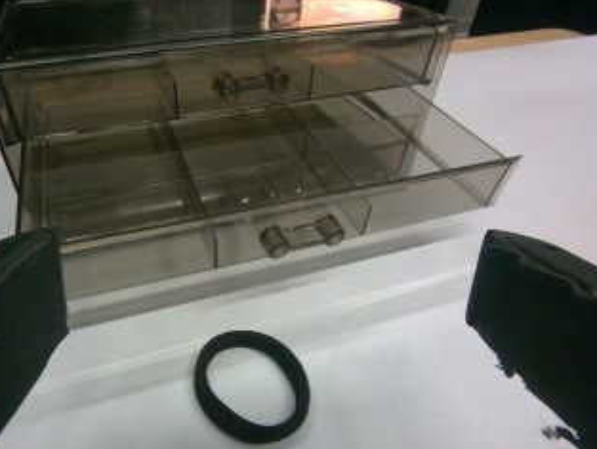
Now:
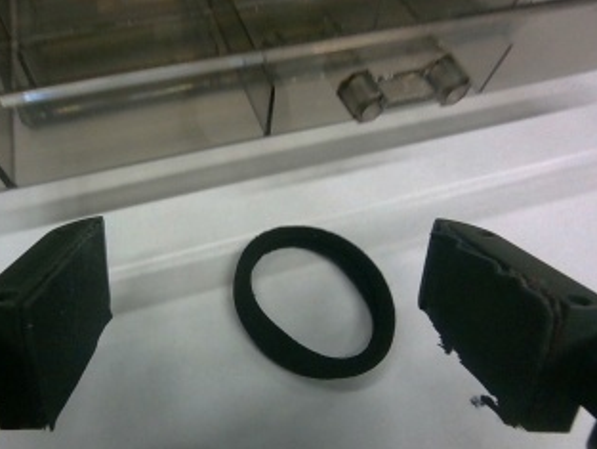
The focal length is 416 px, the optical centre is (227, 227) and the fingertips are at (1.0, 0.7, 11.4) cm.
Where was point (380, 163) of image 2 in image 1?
[306, 283]
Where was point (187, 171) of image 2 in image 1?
[164, 290]
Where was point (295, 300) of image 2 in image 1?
[240, 385]
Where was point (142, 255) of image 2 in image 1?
[127, 355]
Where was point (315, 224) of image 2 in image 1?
[256, 329]
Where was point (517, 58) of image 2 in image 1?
[380, 213]
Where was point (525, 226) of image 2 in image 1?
[413, 327]
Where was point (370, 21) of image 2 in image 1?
[297, 180]
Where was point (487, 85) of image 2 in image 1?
[366, 229]
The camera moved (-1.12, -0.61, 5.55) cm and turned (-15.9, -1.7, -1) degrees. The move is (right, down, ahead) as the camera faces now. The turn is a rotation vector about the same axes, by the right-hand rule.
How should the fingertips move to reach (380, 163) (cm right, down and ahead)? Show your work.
Same point in image 1: (306, 283)
Lens distortion: small
With the camera's turn undone = (306, 283) rotated by (15.9, 1.7, 1) degrees = (319, 168)
Disparity in x = 319 - 380 = -61 px
Pixels from centre = 319 - 227 = 92 px
Depth = (focal length * move right - pixels from centre * move ahead) / disparity = (416 * (-1.12) - 92 * 5.55) / (-61) = (-465.92 - 510.6) / (-61) = -976.52 / (-61) = 16.0 cm
Right of the camera = (x - centre x) * depth / focal length = (380 - 227) * 16.0 / 416 = 5.9 cm
Down from the camera = (y - centre y) * depth / focal length = (163 - 227) * 16.0 / 416 = -2.5 cm
From the fingertips = (right, down, depth) - fingertips = (5.9, -2.5, 16.0) - (1.0, 0.7, 11.4) = (4.9, -3.2, 4.6) cm
Between the fingers? no
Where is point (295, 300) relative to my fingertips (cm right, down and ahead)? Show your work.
Same point in image 1: (240, 385)
Lens distortion: small
With the camera's turn undone = (240, 385) rotated by (15.9, 1.7, 1) degrees = (250, 263)
Disparity in x = 250 - 295 = -45 px
Pixels from centre = 250 - 227 = 23 px
Depth = (focal length * move right - pixels from centre * move ahead) / disparity = (416 * (-1.12) - 23 * 5.55) / (-45) = (-465.92 - 127.65) / (-45) = -593.57 / (-45) = 13.2 cm
Right of the camera = (x - centre x) * depth / focal length = (295 - 227) * 13.2 / 416 = 2.2 cm
Down from the camera = (y - centre y) * depth / focal length = (300 - 227) * 13.2 / 416 = 2.3 cm
From the fingertips = (right, down, depth) - fingertips = (2.2, 2.3, 13.2) - (1.0, 0.7, 11.4) = (1.2, 1.6, 1.8) cm
Between the fingers? no
